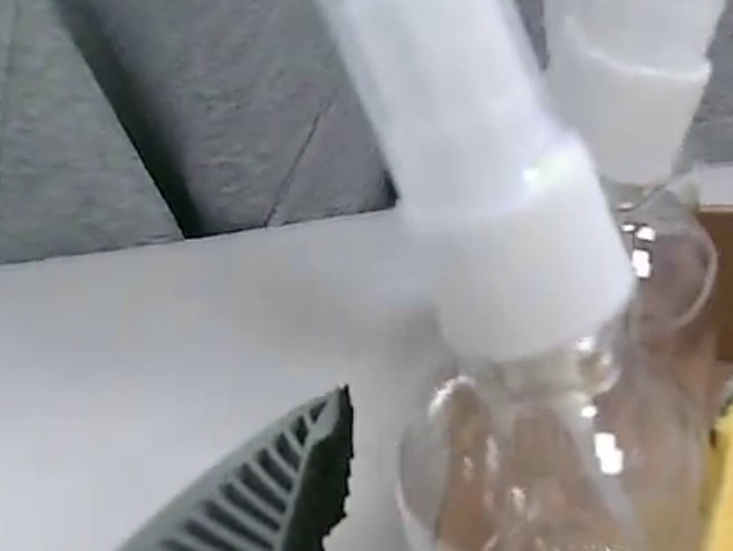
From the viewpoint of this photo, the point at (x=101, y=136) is 361 millimeters away.
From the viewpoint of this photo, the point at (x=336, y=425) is 122 millimeters away.
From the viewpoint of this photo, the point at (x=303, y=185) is 369 millimeters away.
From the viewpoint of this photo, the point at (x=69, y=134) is 357 millimeters away.
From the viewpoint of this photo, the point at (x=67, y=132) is 356 millimeters away.
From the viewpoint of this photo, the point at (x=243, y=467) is 108 millimeters away.
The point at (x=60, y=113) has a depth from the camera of 350 millimeters.
